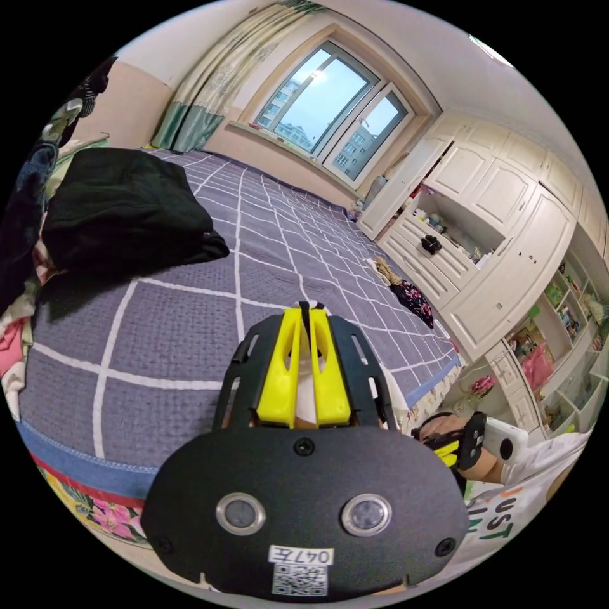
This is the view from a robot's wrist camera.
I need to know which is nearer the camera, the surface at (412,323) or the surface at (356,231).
The surface at (412,323)
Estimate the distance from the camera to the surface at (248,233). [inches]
17.3 inches
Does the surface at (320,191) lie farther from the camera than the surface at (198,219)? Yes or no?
Yes
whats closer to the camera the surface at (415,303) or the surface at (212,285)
The surface at (212,285)
